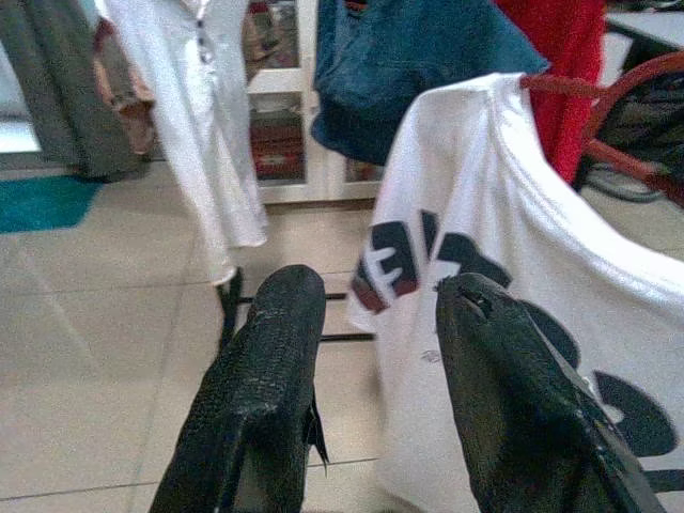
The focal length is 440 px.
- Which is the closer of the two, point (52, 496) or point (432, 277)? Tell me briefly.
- Weighing point (52, 496) against point (432, 277) for camera distance, the nearer is point (432, 277).
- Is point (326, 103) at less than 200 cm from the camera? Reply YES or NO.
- YES
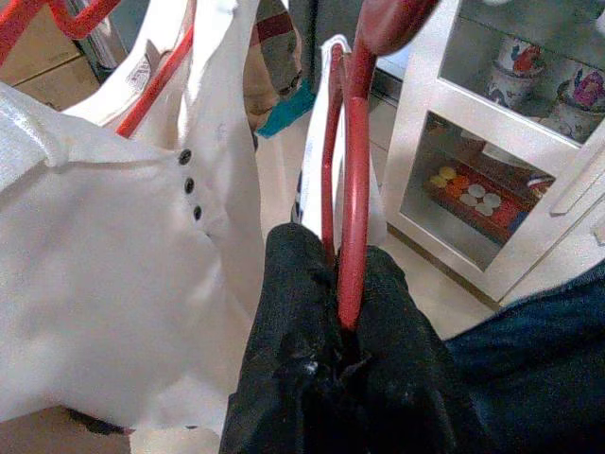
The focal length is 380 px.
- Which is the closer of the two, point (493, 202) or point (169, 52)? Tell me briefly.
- Weighing point (493, 202) against point (169, 52) for camera distance, the nearer is point (169, 52).
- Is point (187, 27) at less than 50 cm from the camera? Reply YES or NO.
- YES
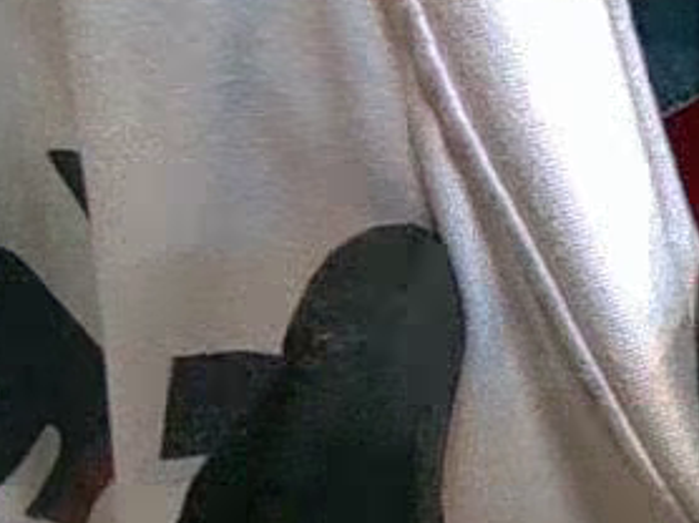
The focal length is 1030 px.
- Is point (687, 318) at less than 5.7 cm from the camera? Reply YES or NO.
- NO
